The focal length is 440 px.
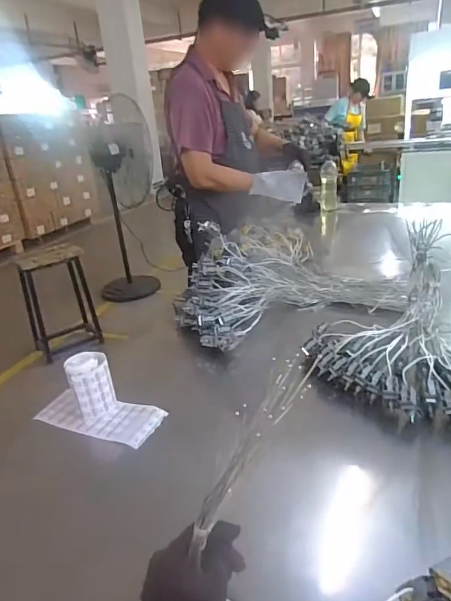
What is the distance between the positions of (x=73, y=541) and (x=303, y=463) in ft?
1.561

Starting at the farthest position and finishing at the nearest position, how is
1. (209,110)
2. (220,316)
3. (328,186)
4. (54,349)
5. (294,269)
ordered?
(54,349) → (328,186) → (209,110) → (294,269) → (220,316)

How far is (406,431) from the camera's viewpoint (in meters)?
0.756

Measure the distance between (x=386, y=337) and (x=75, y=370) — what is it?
60.6 cm

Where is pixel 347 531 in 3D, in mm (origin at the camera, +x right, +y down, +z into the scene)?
(166, 313, 593)

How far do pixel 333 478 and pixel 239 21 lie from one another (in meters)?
1.331

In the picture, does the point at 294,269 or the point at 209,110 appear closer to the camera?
the point at 294,269

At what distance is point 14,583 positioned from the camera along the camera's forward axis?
0.752 meters

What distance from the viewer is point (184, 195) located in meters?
1.647

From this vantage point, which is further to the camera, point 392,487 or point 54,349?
point 54,349

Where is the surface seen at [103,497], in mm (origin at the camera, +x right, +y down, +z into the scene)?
(-251, 405, 898)

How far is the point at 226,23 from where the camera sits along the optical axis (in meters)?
1.390

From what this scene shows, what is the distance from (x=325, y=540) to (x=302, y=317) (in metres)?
0.666

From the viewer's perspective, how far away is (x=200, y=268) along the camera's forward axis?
3.632ft

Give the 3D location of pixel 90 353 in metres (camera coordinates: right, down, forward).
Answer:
(-0.260, 0.103, 0.846)

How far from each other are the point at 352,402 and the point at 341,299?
41.8 cm

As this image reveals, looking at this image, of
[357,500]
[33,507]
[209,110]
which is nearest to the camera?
[357,500]

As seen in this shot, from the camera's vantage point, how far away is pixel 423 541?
0.553 m

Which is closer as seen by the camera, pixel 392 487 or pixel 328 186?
pixel 392 487

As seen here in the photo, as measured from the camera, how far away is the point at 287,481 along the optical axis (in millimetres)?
684

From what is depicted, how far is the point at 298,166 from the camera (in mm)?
1731

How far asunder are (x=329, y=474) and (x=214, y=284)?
556mm

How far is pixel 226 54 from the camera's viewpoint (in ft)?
4.809
